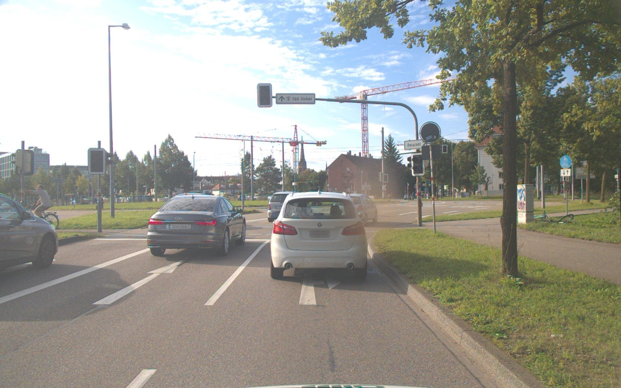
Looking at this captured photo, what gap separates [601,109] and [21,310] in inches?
482

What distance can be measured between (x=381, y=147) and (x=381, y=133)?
161cm

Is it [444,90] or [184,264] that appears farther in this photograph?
[184,264]

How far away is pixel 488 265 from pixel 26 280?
8.33m

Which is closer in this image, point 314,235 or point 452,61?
point 314,235

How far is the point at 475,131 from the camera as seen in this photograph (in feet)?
107

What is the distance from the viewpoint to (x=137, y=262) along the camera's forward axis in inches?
460

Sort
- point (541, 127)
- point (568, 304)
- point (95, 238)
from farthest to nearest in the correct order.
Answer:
1. point (541, 127)
2. point (95, 238)
3. point (568, 304)

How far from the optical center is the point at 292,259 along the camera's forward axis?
879cm

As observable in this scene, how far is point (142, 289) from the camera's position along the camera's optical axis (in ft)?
27.8

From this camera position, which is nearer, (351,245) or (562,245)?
(351,245)

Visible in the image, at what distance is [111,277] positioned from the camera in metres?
9.72

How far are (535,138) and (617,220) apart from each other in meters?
15.9

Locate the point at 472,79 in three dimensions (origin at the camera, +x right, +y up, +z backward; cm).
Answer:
(282, 192, -940)

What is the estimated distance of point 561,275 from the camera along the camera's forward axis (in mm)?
8172

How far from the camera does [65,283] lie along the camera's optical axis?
9.14m

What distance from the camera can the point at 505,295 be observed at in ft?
22.3

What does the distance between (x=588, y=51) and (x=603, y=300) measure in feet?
13.3

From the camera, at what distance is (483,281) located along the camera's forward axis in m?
7.78

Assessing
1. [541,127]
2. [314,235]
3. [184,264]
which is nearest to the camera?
[314,235]

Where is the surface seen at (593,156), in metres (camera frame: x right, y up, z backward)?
(20.11, 2.34, -37.85)

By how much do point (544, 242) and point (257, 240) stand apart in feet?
28.3

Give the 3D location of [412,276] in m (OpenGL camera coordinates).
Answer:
(1.64, -1.39, -8.81)
